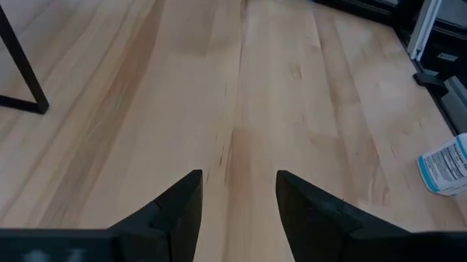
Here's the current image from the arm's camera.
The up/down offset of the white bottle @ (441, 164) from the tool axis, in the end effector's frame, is 68 mm down.
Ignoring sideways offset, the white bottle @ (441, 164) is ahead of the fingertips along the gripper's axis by 161 mm.
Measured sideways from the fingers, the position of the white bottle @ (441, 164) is 242 mm to the right.
